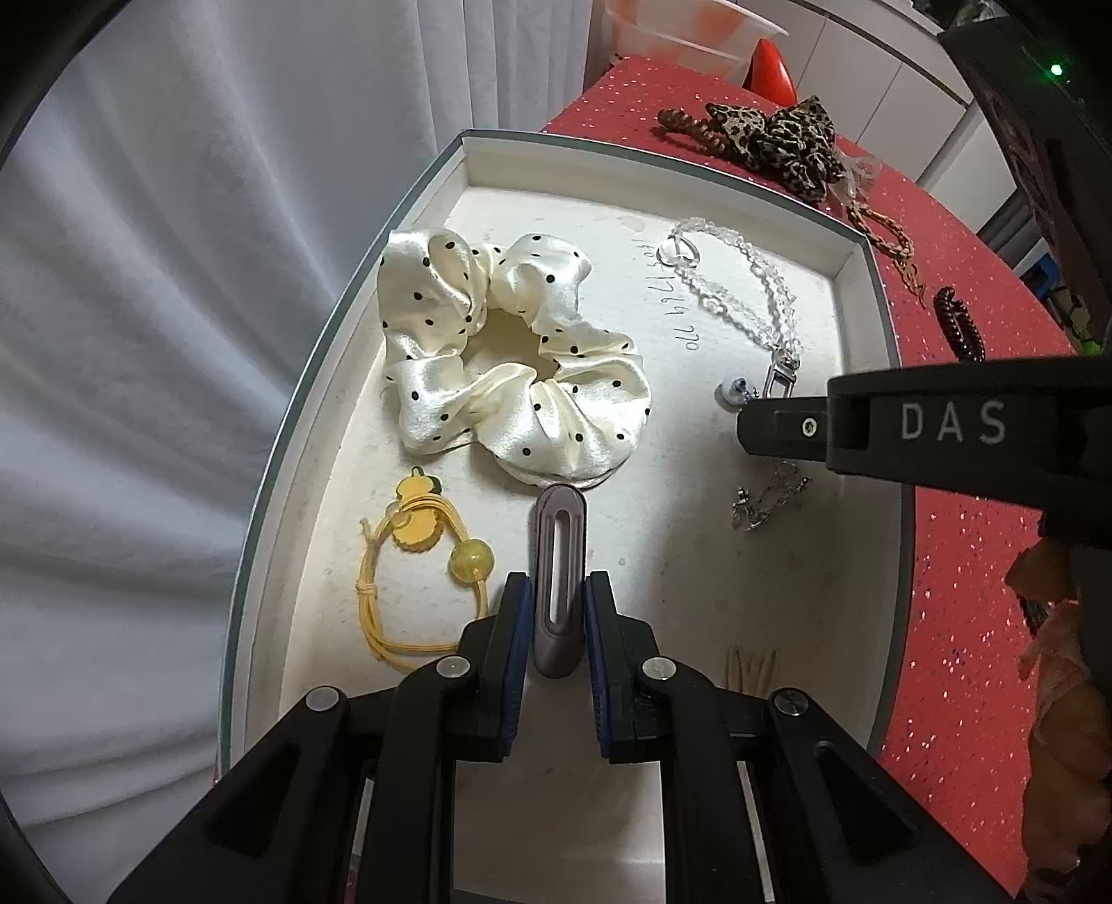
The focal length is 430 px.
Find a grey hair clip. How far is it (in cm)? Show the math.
Position in the image: (557, 578)
Opposite edges: (557, 484), (557, 679)
Apparent size = 679 - 484 = 195 px
Real size ≈ 6.1 cm
Depth = focal length · real size / apparent size = 430 · 6.1 / 195 = 13.5 cm
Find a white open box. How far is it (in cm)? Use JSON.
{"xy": [480, 150], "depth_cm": 16.3}
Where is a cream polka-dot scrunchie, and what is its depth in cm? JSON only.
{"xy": [511, 362], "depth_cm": 13.7}
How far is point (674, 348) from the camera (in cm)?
15.8
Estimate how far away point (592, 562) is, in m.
0.14
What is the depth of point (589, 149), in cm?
15.7
